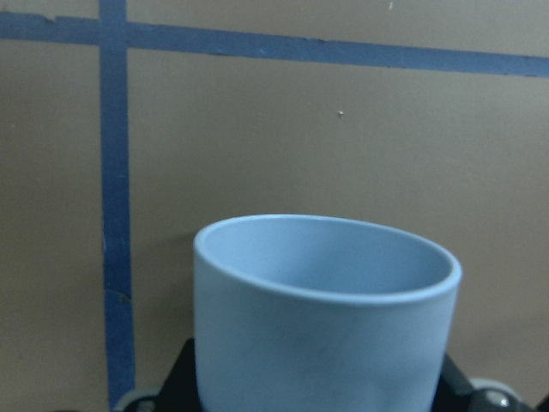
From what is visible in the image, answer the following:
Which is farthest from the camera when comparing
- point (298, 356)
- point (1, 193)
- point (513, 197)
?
point (513, 197)

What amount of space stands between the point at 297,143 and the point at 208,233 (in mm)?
53

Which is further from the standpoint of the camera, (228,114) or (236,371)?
(228,114)

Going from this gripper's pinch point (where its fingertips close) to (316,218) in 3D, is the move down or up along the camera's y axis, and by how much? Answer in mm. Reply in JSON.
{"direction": "up", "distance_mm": 53}

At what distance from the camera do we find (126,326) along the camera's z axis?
0.496 feet

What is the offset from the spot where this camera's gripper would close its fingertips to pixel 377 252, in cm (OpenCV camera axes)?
(3.2, -3.8, 1.0)

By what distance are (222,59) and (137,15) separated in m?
0.035

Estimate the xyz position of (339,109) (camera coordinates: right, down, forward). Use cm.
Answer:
(2.7, -4.2, 17.0)

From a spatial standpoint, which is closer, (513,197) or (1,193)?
(1,193)

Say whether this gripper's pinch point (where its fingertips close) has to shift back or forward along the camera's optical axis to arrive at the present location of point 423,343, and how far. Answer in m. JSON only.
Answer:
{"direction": "back", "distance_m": 0.045}

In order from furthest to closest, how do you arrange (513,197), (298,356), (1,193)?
(513,197)
(1,193)
(298,356)

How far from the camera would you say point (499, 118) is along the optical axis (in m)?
0.190

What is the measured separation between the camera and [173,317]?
155 millimetres

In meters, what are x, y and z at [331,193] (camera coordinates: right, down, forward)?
(0.024, -0.006, 0.170)

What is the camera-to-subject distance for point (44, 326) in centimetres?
14.4

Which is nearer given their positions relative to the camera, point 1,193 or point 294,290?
point 294,290

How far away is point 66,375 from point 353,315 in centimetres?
11.3

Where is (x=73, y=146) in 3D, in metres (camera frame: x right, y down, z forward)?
(-0.074, -0.022, 0.146)

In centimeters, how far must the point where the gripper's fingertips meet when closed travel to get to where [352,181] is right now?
7.3

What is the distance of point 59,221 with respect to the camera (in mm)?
145

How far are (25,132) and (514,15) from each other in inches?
8.68

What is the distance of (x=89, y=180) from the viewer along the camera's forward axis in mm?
147

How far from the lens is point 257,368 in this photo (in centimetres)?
9.8

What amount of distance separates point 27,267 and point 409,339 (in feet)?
0.432

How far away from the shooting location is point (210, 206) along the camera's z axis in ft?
0.518

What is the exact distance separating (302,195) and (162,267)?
0.207ft

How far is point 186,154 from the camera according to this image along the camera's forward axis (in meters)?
0.155
